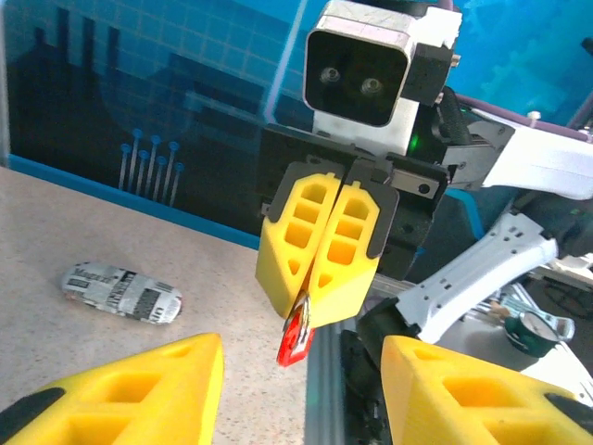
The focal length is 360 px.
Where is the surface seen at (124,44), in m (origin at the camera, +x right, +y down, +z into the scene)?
(-0.298, -0.309, 0.620)

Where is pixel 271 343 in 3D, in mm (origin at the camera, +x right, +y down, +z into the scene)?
(-39, 184, 546)

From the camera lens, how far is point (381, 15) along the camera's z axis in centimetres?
13.8

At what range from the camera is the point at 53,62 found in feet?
2.11

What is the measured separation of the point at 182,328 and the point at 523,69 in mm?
685

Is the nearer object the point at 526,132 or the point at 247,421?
the point at 526,132

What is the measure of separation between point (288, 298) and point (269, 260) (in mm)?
20

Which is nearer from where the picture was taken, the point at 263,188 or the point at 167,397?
the point at 167,397

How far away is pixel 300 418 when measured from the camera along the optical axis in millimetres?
460

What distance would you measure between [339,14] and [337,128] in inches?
2.43

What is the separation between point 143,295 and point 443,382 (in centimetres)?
49.1

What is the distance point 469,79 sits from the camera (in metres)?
0.61

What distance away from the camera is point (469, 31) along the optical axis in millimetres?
577

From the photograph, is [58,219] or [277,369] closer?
[277,369]

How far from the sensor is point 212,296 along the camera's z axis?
0.58 m

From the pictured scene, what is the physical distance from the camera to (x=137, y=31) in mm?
609

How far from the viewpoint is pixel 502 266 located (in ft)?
1.39
